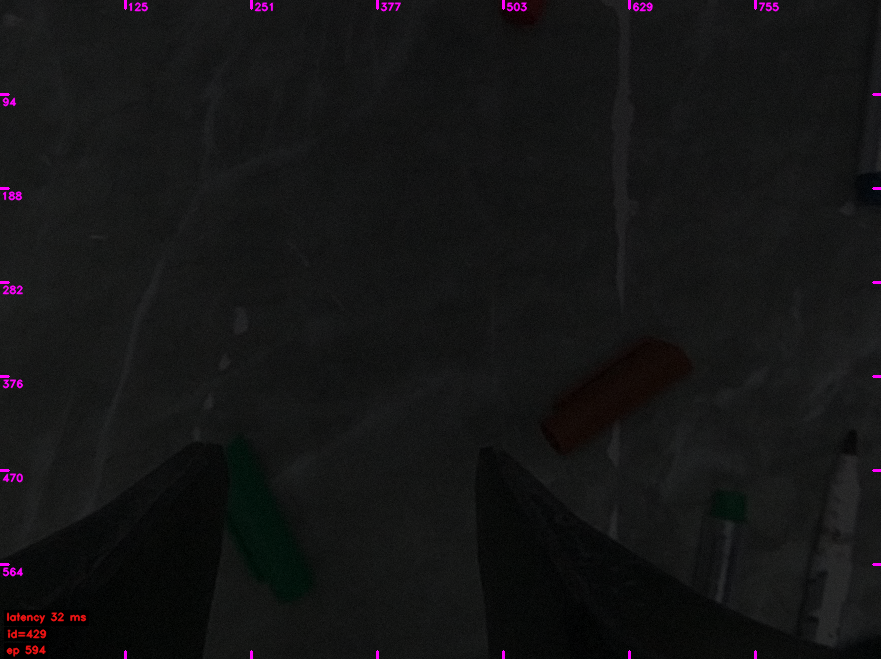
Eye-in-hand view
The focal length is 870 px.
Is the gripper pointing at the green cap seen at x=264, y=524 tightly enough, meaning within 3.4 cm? No
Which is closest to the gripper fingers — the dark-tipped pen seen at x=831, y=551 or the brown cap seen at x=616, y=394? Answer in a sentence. Pretty sure it's the brown cap.
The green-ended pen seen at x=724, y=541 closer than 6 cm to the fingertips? No
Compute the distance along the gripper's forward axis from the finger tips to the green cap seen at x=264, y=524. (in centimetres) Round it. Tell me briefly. About 2 cm.
